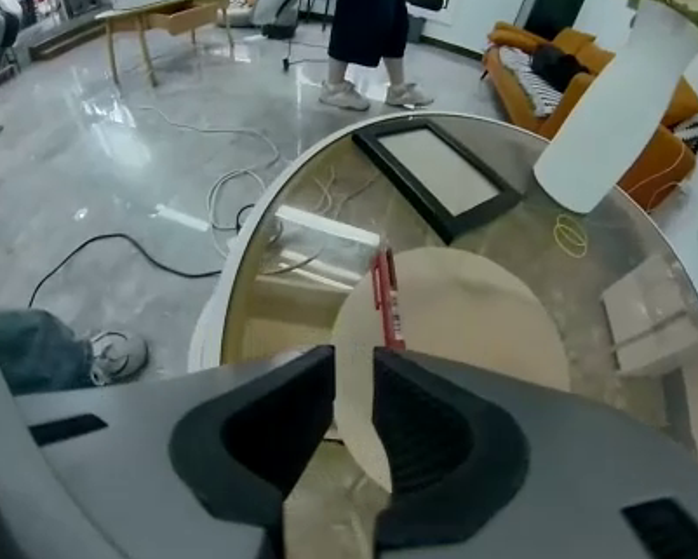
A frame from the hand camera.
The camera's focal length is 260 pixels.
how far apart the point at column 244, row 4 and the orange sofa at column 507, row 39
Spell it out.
one hundred three inches
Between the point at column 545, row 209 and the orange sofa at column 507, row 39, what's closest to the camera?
the point at column 545, row 209
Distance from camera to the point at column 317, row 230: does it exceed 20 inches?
no
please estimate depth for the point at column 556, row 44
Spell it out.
forty-four inches
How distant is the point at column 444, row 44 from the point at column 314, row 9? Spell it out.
sixty-three inches
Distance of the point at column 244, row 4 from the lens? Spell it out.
sixty-seven inches
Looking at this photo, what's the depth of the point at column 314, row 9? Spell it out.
eighty inches
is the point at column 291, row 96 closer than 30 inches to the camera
no
